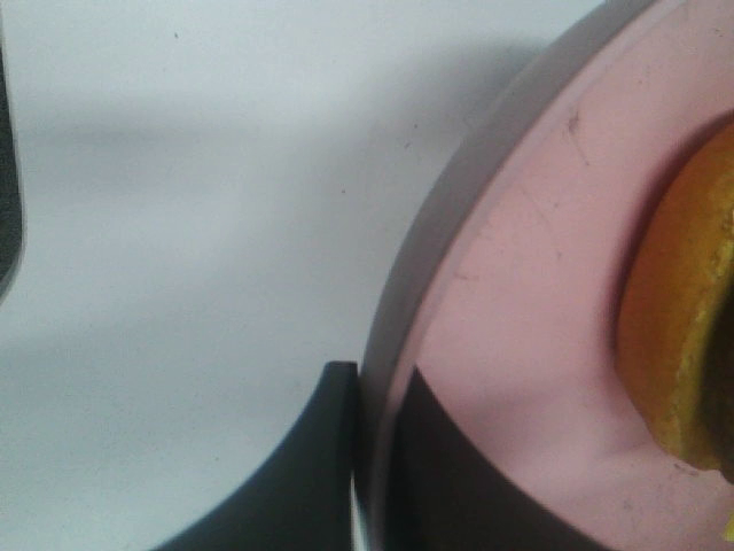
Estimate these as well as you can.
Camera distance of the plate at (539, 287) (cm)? 11.6 cm
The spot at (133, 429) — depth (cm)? 21.5 cm
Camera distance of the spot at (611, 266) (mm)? 124 mm
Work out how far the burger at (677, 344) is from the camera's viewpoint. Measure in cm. 11.7 cm
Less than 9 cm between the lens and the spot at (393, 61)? no
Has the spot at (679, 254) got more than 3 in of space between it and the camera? yes
